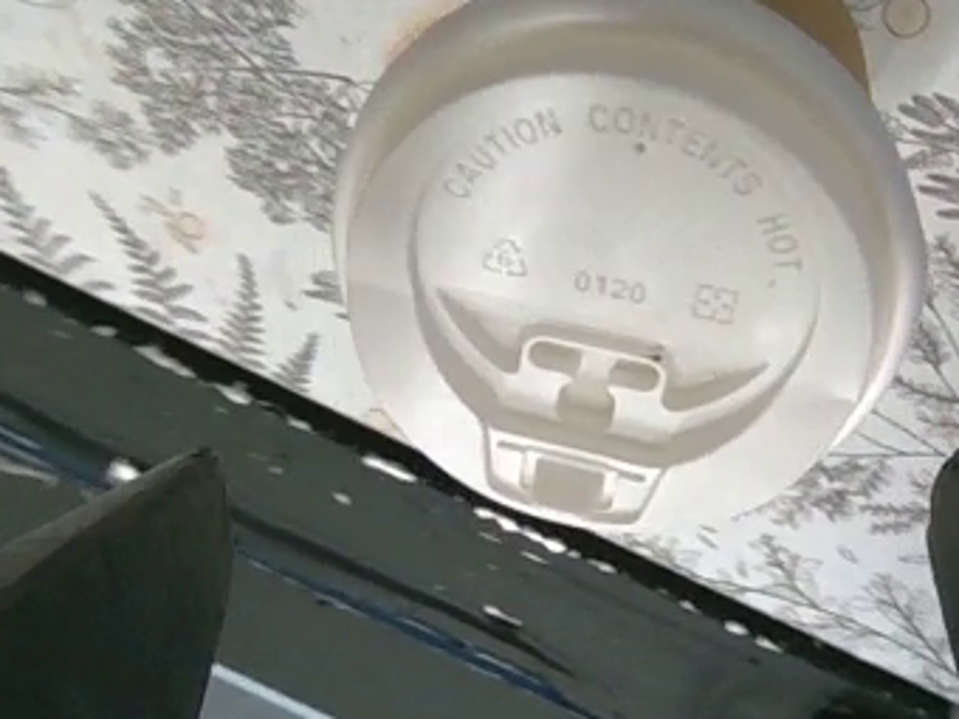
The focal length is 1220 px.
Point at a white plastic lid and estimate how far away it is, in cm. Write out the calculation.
Position in the image: (627, 224)
Edge pixels: (337, 248), (920, 248)
Span in the image = 920 - 337 = 583 px
Actual span ≈ 8.4 cm
Distance = focal length * actual span / span in the image = 1220 * 8.4 / 583 = 17.6 cm
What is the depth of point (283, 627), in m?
0.396
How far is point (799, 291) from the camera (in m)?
0.165
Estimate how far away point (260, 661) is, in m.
0.408
